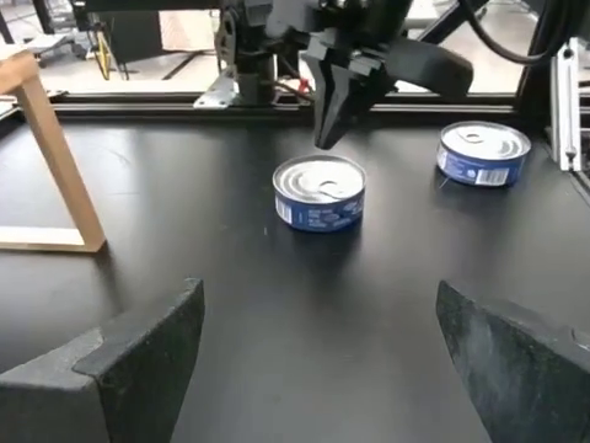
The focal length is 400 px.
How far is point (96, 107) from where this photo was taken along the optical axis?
23.11 inches

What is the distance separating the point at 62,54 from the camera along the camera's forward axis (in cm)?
375.4

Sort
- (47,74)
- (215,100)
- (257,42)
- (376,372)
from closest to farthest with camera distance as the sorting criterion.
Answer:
(376,372), (257,42), (215,100), (47,74)

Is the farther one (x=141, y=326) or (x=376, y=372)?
(x=376, y=372)

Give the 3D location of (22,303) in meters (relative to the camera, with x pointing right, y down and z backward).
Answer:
(-0.213, 0.064, -0.303)

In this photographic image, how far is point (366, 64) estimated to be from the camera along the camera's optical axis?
0.963ft

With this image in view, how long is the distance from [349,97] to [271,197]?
0.433 ft

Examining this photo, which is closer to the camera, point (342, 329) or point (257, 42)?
point (342, 329)

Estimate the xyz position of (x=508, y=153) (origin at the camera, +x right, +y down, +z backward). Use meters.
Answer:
(0.209, -0.067, -0.393)

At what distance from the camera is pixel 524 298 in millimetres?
291

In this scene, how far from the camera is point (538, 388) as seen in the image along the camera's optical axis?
7.1cm

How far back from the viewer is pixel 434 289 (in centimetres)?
30.0

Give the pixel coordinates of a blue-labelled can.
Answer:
(318, 195)

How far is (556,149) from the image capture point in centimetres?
44.3

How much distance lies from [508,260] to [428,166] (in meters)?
0.152

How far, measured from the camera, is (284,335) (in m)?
0.273

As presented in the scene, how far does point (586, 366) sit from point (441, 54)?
0.231 meters

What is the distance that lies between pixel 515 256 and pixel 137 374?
1.085ft
